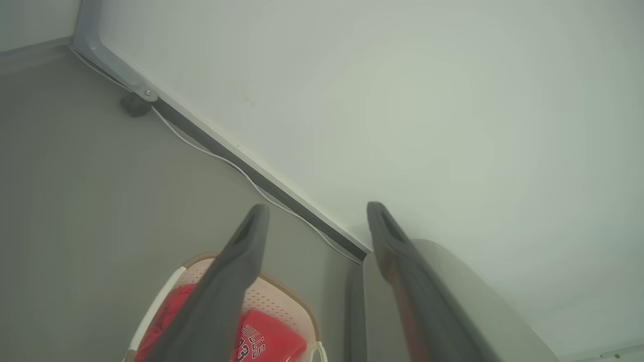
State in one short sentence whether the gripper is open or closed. The gripper is open, with a gap between its two fingers.
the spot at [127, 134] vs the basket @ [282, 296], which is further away The spot at [127, 134].
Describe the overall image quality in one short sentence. The image looks hazy and low in contrast.
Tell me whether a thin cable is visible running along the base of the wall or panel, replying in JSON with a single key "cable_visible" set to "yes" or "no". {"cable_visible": "yes"}
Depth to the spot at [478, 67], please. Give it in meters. 0.525 m.
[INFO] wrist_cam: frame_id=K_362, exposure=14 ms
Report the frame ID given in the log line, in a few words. Frame ID K_362
